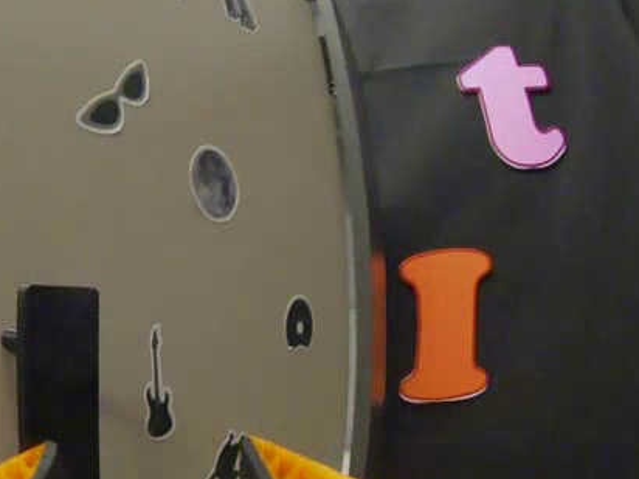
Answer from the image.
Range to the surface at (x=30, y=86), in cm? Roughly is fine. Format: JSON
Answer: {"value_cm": 15}
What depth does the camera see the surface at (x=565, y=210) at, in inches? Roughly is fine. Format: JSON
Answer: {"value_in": 29}
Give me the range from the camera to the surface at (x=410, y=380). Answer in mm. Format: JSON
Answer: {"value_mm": 731}
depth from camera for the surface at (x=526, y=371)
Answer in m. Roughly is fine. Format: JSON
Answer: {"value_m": 0.70}
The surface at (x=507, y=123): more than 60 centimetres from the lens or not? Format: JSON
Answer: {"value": true}
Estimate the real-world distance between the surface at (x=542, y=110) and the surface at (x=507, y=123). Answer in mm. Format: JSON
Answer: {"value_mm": 71}
